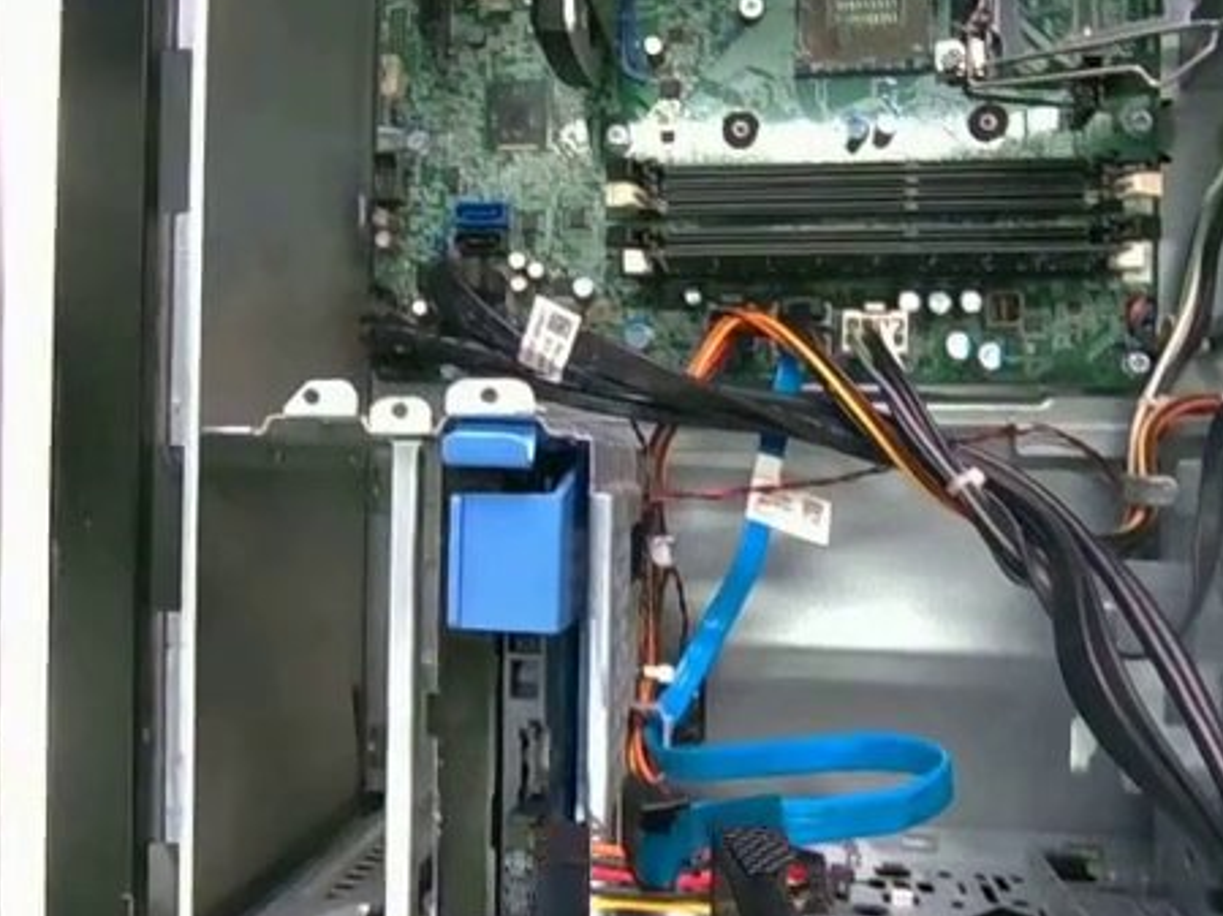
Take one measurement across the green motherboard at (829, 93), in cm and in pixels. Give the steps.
Actual size: about 24.2 cm
Opposite edges: (379, 93), (1156, 93)
Size in the image = 1156 - 379 = 777 px
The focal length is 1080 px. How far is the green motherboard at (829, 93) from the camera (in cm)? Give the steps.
Depth = focal length * actual size / size in the image = 1080 * 24.2 / 777 = 33.6 cm
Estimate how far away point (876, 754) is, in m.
0.23
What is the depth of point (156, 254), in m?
0.20
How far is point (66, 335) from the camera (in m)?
0.20
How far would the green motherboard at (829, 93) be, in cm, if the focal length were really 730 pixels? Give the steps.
Depth = focal length * actual size / size in the image = 730 * 24.2 / 777 = 22.7 cm
